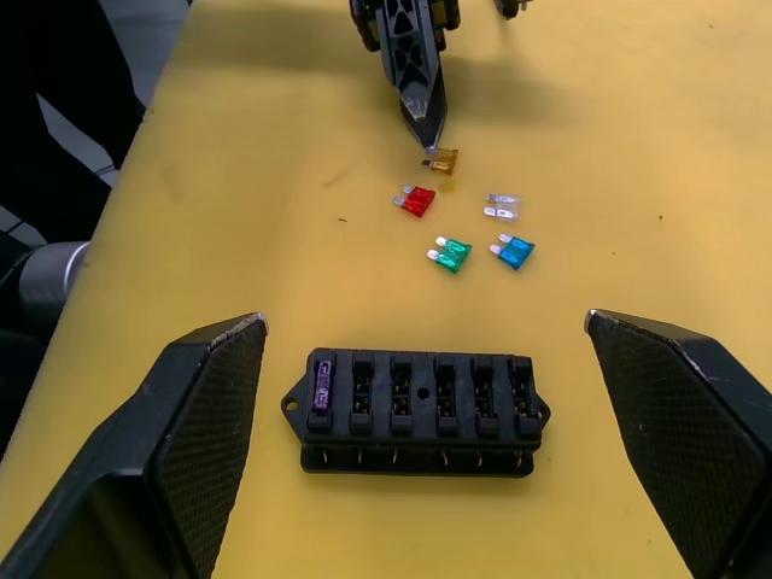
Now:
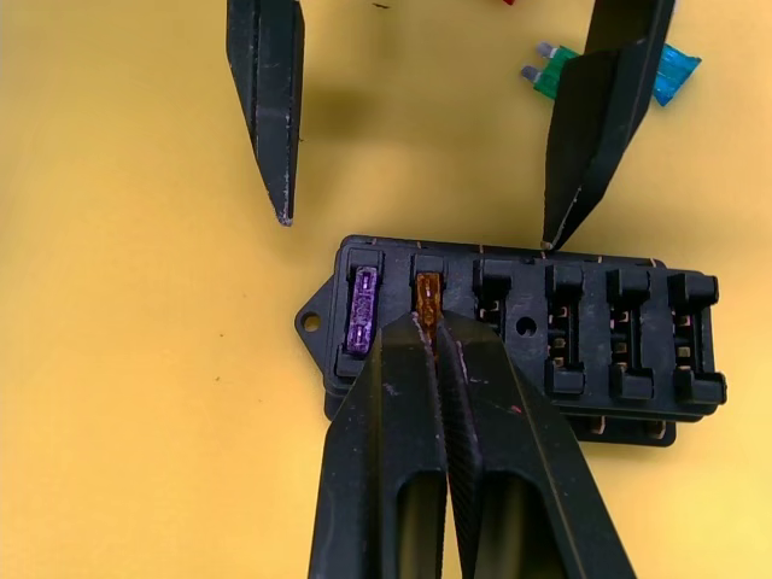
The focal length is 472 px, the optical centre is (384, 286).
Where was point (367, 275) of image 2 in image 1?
[325, 365]
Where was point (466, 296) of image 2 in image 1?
[386, 377]
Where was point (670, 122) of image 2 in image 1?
[521, 278]
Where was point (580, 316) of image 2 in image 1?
[456, 386]
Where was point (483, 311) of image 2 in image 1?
[398, 387]
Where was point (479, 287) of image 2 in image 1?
[393, 371]
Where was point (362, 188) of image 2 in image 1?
[328, 322]
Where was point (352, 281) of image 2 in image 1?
[317, 370]
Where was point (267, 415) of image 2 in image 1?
[261, 466]
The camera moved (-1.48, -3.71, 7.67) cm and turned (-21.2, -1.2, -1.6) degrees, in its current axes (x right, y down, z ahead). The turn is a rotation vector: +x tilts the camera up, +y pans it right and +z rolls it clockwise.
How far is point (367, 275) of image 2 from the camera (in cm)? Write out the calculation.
In image 1: (325, 365)
Lens distortion: small
With the camera's turn undone = (325, 365) rotated by (21.2, 1.2, 1.6) degrees = (335, 187)
Parallax in y = 187 - 275 = -88 px
Pixels from centre = 187 - 286 = -99 px
Depth = (focal length * move down - pixels from centre * move ahead) / parallax = (472 * (-3.71) - (-99) * 7.67) / (-88) = (-1751.12 - (-759.33)) / (-88) = -991.79 / (-88) = 11.3 cm
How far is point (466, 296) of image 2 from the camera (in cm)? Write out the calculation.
In image 1: (386, 377)
Lens distortion: small
With the camera's turn undone = (386, 377) rotated by (21.2, 1.2, 1.6) degrees = (396, 201)
Parallax in y = 201 - 296 = -95 px
Pixels from centre = 201 - 286 = -85 px
Depth = (focal length * move down - pixels from centre * move ahead) / parallax = (472 * (-3.71) - (-85) * 7.67) / (-95) = (-1751.12 - (-651.95)) / (-95) = -1099.17 / (-95) = 11.6 cm
